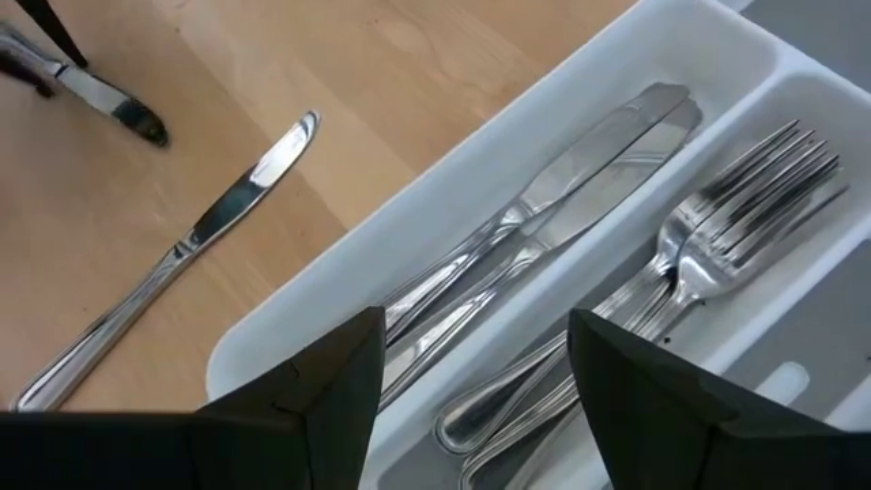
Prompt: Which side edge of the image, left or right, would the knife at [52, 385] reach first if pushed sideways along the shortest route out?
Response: left

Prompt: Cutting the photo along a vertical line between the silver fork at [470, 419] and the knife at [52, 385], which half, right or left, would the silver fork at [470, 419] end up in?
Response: right

